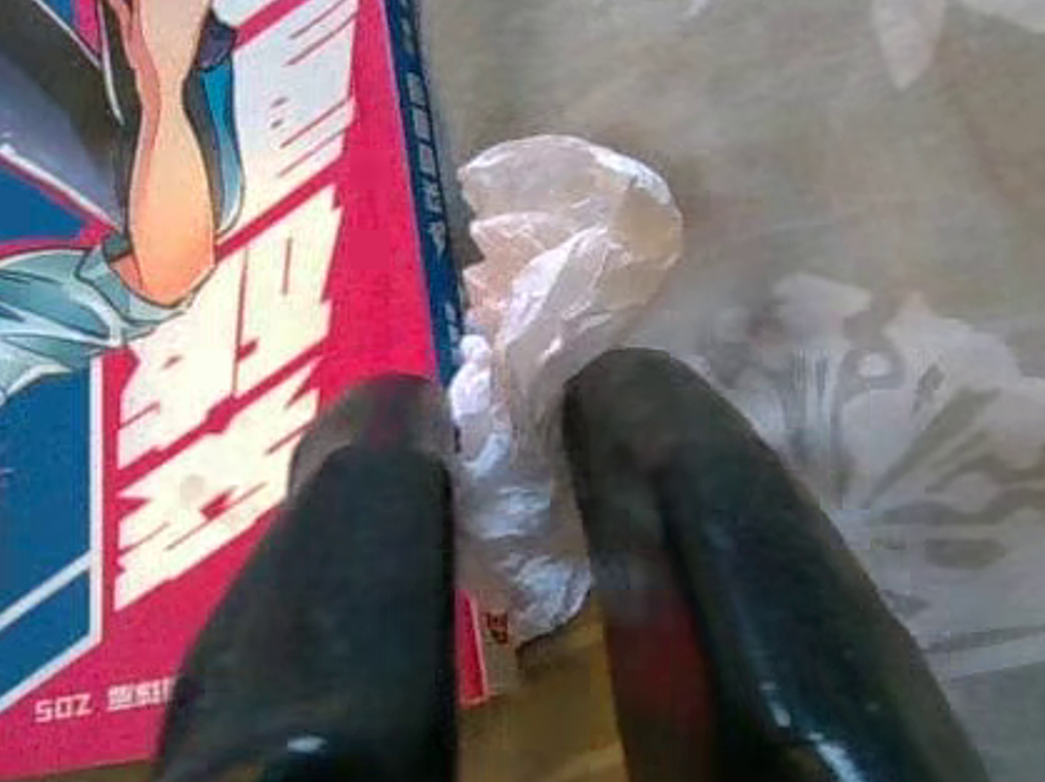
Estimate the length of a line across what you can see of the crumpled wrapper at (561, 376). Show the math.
Real span ≈ 6.4 cm
Endpoints: (547, 632), (575, 138)
Span in pixels = √((575 − 547)² + (632 − 138)²) = 495 px
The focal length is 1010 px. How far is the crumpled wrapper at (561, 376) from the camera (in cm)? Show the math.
Distance = focal length × real span / span in pixels = 1010 × 6.4 / 495 = 13.1 cm
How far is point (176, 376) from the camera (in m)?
0.140
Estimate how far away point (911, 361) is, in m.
0.120
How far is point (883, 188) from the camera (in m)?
0.127
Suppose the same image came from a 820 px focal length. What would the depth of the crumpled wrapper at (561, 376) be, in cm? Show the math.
Distance = focal length × real span / span in pixels = 820 × 6.4 / 495 = 10.6 cm
